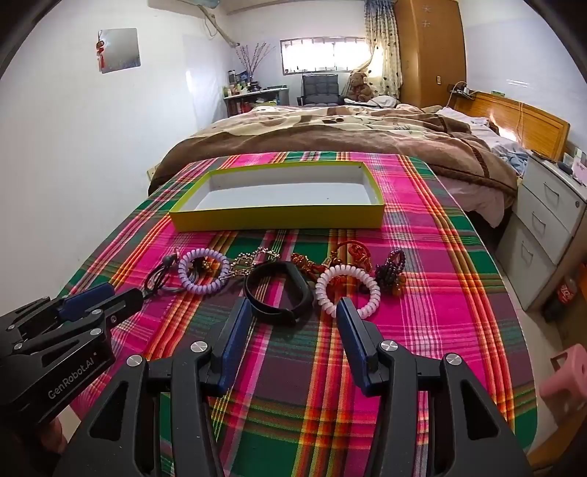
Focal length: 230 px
Check if pixel column 224, row 335 is closer to camera than pixel column 399, row 122. Answer: Yes
Tell me by how much pixel column 167, row 166 is farther from the camera than pixel column 146, row 328. In centimetres, please. No need to be exact. Spell it out. Answer: Sixty-eight centimetres
Is the separation between pixel column 383, row 94 and the camera under 96 centimetres? Answer: No
Seen from the camera, which is farther off, pixel column 333, row 83 or pixel column 408, row 79? Answer: Pixel column 333, row 83
